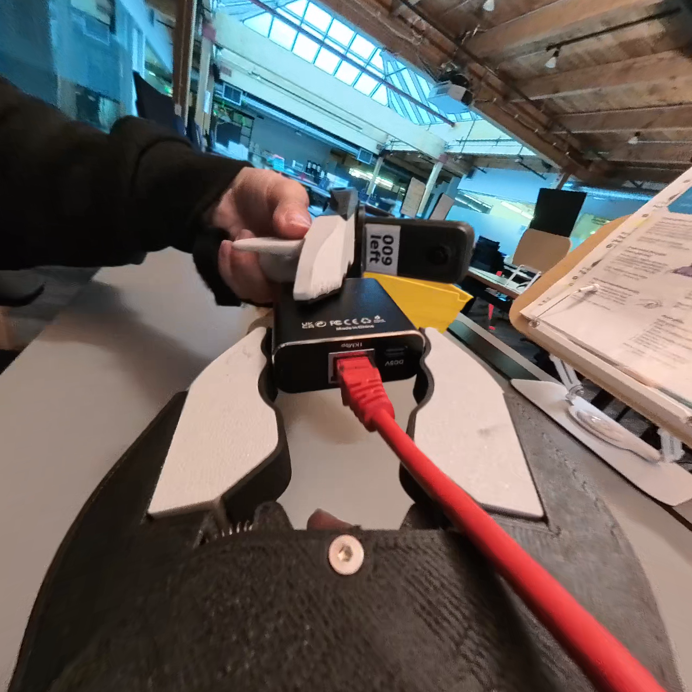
depth from camera for pixel (422, 566)
I need it in metres.
It's roughly 0.05 m from the lens.

Say whether pixel (42, 57) is located less than 7 m from the camera that shot this.
Yes

Looking at this photo, what's the depth of pixel (108, 452) (metres)?
The camera is 0.17 m from pixel (108, 452).

What's the camera depth reading for pixel (598, 74) (metres)?
Maybe 3.98 m.

What's the z-distance of pixel (20, 31) from the camera (metres)?
3.34 m or so.

Does the camera see pixel (8, 502) at a greater distance than pixel (189, 27)?
No

distance pixel (8, 502) and pixel (42, 57)
I need it in metres.
They're about 5.91 m apart.

